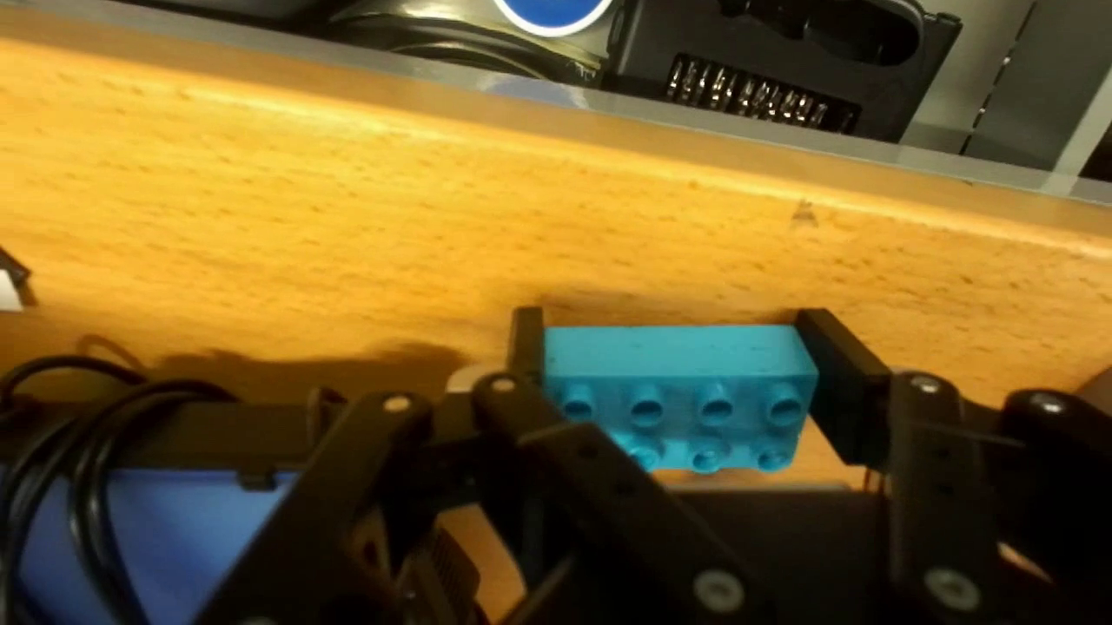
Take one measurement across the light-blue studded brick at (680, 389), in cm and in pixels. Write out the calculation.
Real size ≈ 3.6 cm
Edges: (680, 326), (681, 468)
Size in pixels = sqrt((681 - 680)^2 + (468 - 326)^2) = 142 px
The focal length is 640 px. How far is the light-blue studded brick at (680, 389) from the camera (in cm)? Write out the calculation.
Depth = focal length * real size / size in pixels = 640 * 3.6 / 142 = 16.2 cm
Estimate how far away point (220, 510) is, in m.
0.15
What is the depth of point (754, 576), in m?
0.07
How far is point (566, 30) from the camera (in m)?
0.29
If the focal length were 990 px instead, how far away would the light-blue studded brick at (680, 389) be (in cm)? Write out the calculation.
Depth = focal length * real size / size in pixels = 990 * 3.6 / 142 = 25.1 cm
